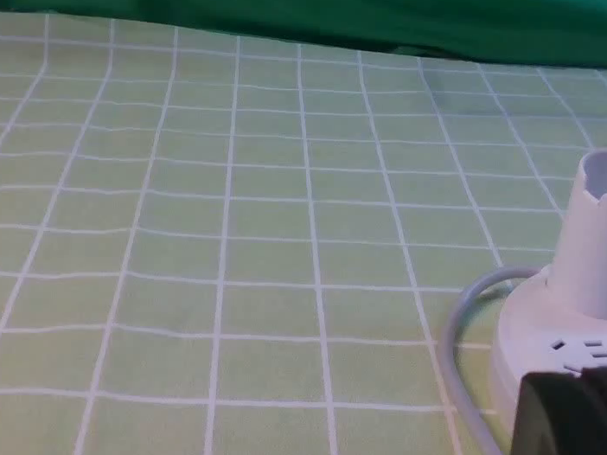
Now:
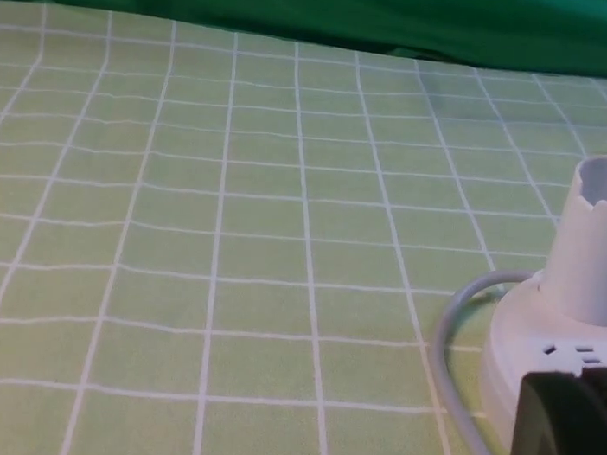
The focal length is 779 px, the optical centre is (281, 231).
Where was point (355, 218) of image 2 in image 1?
[361, 218]
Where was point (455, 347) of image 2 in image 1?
[464, 344]
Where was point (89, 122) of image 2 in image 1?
[94, 130]
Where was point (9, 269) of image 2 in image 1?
[17, 279]
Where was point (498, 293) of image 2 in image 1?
[506, 289]
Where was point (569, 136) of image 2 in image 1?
[574, 129]
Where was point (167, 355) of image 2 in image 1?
[176, 360]
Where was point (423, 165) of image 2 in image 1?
[428, 163]
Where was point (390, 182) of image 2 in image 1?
[395, 181]
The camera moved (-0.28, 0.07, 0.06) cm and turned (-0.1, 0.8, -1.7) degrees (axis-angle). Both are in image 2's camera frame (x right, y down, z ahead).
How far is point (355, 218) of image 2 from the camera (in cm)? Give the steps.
In image 1: (361, 218)
Lens distortion: small
Corrected for the turn = (361, 218) rotated by (0.1, -0.8, 1.7) degrees = (350, 219)
Parallax in x = 350 - 355 = -5 px, too small to triangulate
Depth by eye ≈ 42.9 cm
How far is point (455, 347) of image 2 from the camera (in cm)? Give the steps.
In image 1: (464, 344)
Lens distortion: small
Corrected for the turn = (464, 344) rotated by (0.1, -0.8, 1.7) degrees = (449, 347)
Parallax in x = 449 - 455 = -6 px, too small to triangulate
Depth by eye ≈ 35.3 cm
